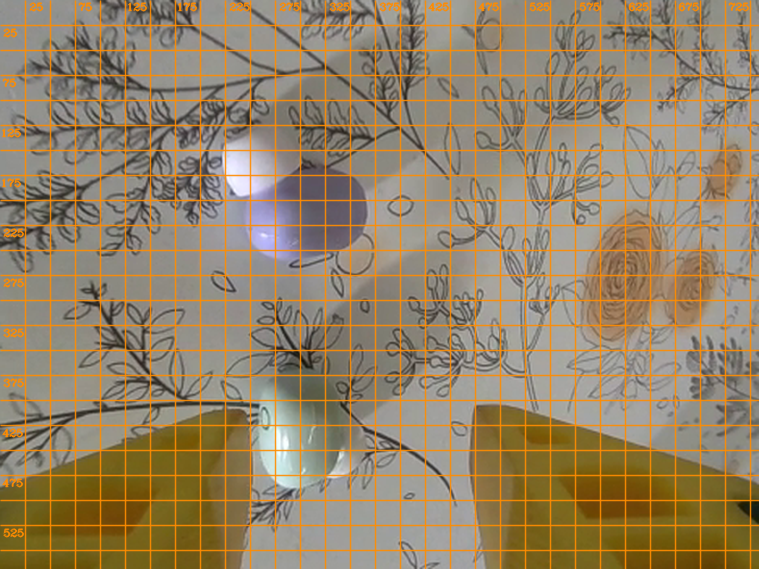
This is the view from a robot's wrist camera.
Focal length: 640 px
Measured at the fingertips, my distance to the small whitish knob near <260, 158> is 4.5 cm.
